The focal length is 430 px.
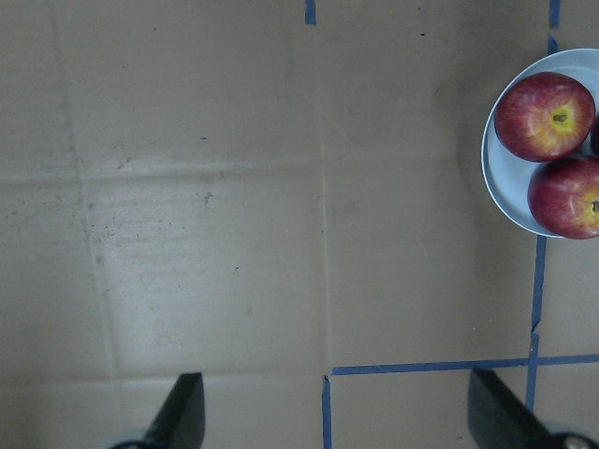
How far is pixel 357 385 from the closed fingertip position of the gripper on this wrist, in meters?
0.359

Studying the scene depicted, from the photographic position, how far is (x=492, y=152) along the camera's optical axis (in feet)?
1.413

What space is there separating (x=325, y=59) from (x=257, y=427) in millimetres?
411

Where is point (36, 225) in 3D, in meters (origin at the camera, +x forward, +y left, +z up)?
(0.453, 0.277, 0.000)

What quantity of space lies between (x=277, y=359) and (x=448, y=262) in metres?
0.216

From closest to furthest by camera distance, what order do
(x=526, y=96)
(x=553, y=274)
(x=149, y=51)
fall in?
(x=526, y=96) < (x=149, y=51) < (x=553, y=274)

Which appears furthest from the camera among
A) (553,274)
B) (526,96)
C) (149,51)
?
(553,274)

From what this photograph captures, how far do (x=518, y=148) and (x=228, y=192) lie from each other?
0.909 feet

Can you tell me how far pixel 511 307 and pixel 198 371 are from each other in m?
0.353

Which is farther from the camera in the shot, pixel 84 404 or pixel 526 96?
pixel 84 404

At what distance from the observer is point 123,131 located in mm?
435

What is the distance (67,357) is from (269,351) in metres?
0.225

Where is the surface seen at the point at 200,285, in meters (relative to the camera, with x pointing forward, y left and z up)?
(0.468, 0.108, -0.064)

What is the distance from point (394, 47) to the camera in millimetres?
419

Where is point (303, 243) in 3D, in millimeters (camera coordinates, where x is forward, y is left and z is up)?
(459, -3, -19)

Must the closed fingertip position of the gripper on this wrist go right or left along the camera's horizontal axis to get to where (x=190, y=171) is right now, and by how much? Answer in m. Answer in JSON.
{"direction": "left", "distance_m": 0.124}

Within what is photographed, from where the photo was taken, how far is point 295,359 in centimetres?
48.7

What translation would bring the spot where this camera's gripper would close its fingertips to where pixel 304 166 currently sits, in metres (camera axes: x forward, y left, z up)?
(0.282, 0.008, 0.119)

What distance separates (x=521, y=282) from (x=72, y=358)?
0.501 meters

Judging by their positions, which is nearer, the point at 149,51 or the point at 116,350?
the point at 149,51

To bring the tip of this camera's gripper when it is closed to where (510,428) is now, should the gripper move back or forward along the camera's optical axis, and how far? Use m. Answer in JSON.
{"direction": "back", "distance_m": 0.045}

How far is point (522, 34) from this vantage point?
0.416 metres

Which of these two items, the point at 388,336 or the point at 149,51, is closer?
the point at 149,51

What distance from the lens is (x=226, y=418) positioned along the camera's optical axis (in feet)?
1.647

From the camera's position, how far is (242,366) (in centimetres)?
48.8

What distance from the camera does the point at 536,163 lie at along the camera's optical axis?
435 millimetres

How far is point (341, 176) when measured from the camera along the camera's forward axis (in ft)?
1.457
